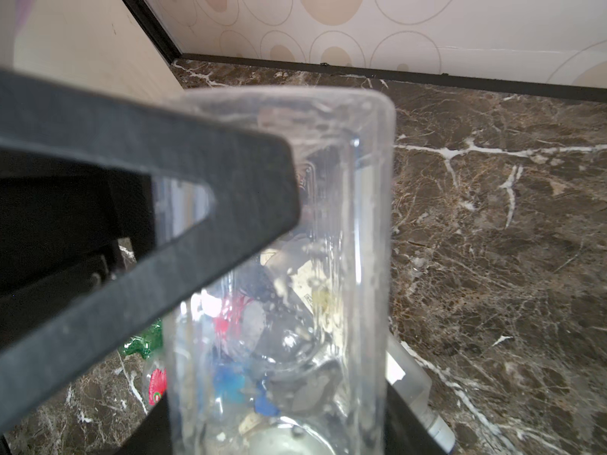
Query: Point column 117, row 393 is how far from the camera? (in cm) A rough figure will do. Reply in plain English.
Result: Point column 117, row 393 appears at a camera distance of 33cm.
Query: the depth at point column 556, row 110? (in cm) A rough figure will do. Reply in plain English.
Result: The camera depth at point column 556, row 110 is 31cm.
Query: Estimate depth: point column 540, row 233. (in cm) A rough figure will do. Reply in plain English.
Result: The camera depth at point column 540, row 233 is 27cm.
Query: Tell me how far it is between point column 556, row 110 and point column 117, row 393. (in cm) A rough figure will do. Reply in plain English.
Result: As the crow flies, point column 556, row 110 to point column 117, row 393 is 63cm.
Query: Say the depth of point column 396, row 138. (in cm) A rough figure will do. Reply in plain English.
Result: The camera sees point column 396, row 138 at a depth of 35cm.
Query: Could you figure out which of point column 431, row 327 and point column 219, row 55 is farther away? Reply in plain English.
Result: Of the pair point column 431, row 327 and point column 219, row 55, the one farther out is point column 219, row 55.
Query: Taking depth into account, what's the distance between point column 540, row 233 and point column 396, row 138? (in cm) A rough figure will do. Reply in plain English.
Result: Point column 396, row 138 lies at a distance from point column 540, row 233 of about 18cm.
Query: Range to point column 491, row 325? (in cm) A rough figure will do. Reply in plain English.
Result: In this image, the depth of point column 491, row 325 is roughly 26cm.
